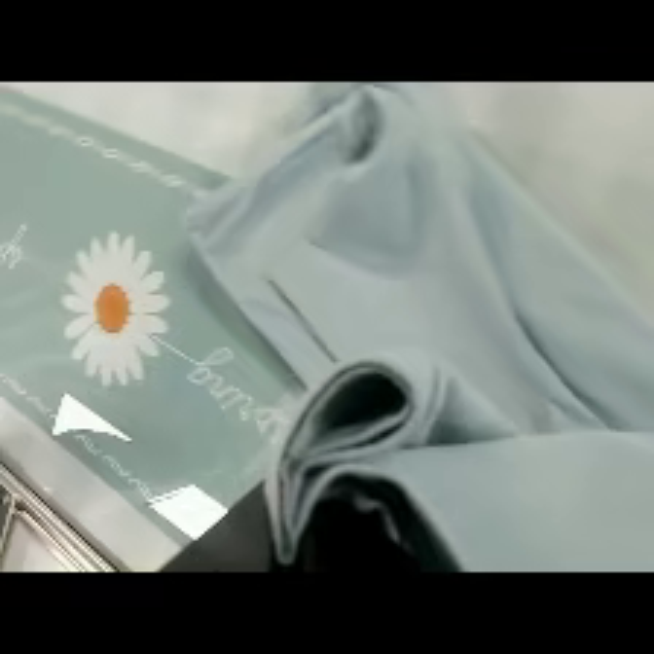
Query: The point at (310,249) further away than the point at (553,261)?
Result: yes
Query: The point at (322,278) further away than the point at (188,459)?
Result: no
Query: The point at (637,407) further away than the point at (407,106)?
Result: no
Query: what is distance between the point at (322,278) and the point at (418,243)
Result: 2.5in
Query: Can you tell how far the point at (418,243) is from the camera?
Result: 15.7in
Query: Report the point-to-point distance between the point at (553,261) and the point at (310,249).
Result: 5.8in
